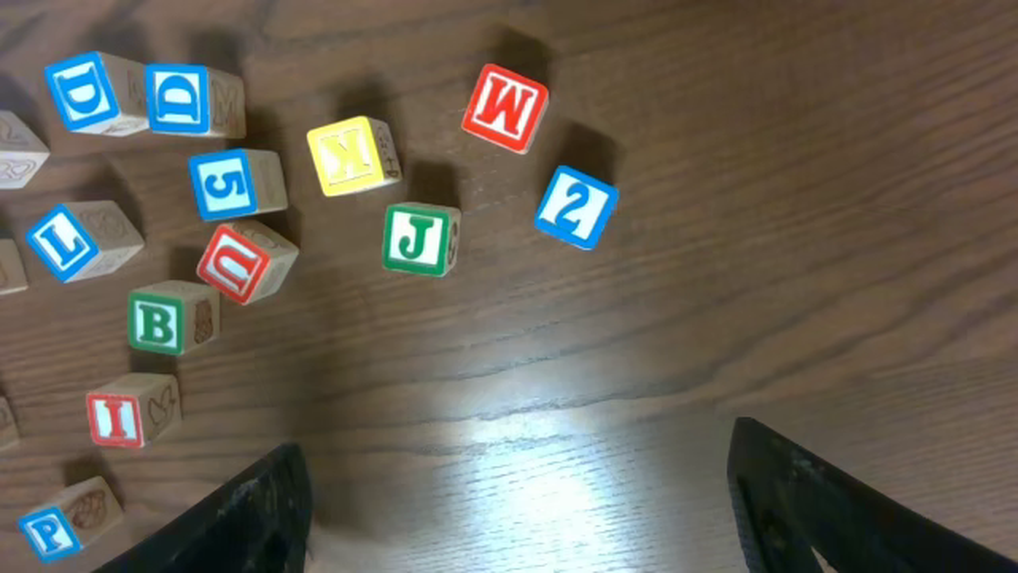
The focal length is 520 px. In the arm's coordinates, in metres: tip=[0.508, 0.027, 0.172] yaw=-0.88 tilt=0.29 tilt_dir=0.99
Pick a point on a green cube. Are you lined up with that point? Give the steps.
Green cube: pixel (422, 225)
Going straight down, the gripper lands at: (537, 300)
Offset right in the image ~ -0.051 m
Offset up in the image ~ 0.040 m
Image right, in the arm's axes = (cos(yaw), sin(yaw)) = (cos(-0.88), sin(-0.88)) = (0.637, -0.771)
Image up, in the arm's axes = (-sin(yaw), cos(yaw)) = (0.771, 0.637)
Move = offset right * image right + offset up * image up = -0.051 * (0.637, -0.771) + 0.040 * (0.771, 0.637) = (-0.002, 0.065) m
New position = tip + move = (0.508, 0.027) + (-0.002, 0.065) = (0.506, 0.092) m
Distance to move = sqrt((-0.002)**2 + 0.065**2) = 0.065 m
Lined up (within 0.02 m)? 0.065 >= 0.02, so no
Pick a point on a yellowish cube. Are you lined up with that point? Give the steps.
Yellowish cube: pixel (352, 144)
Going straight down, the gripper lands at: (537, 300)
Offset right in the image ~ -0.082 m
Offset up in the image ~ 0.076 m
Image right, in the arm's axes = (cos(yaw), sin(yaw)) = (cos(-0.88), sin(-0.88)) = (0.637, -0.771)
Image up, in the arm's axes = (-sin(yaw), cos(yaw)) = (0.771, 0.637)
Move = offset right * image right + offset up * image up = -0.082 * (0.637, -0.771) + 0.076 * (0.771, 0.637) = (0.006, 0.112) m
New position = tip + move = (0.508, 0.027) + (0.006, 0.112) = (0.514, 0.139) m
Distance to move = sqrt(0.006**2 + 0.112**2) = 0.112 m
Lined up (within 0.02 m)? 0.112 >= 0.02, so no
